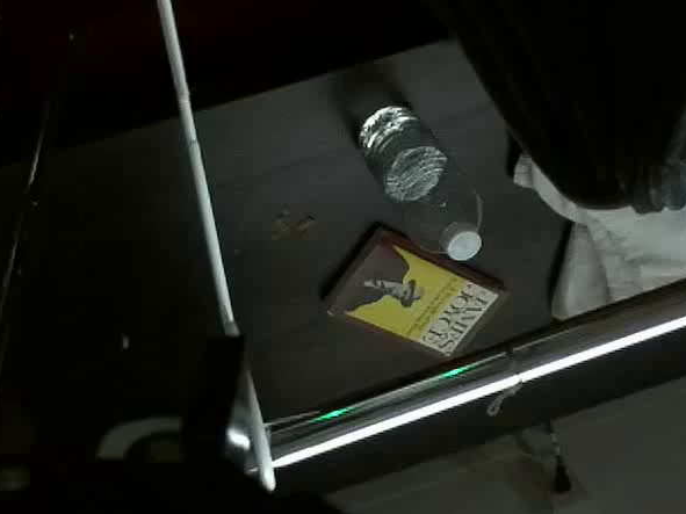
the bottle at x=409, y=165 distance from lens (meters): 0.76
the surface at x=671, y=356 camera range (meters): 1.09
Euclidean the surface at x=146, y=140–the bottle at x=409, y=165 (meters): 0.24
